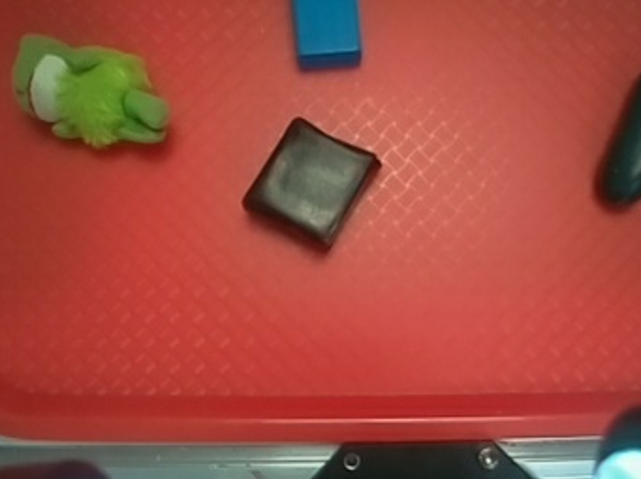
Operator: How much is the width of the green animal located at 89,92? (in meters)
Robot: 0.039 meters
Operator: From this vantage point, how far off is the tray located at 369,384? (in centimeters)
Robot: 27.3 centimeters
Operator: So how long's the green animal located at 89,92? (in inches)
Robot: 2.6 inches
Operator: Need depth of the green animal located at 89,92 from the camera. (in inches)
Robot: 9.7 inches
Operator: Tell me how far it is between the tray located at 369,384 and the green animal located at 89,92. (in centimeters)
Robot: 16.8 centimeters
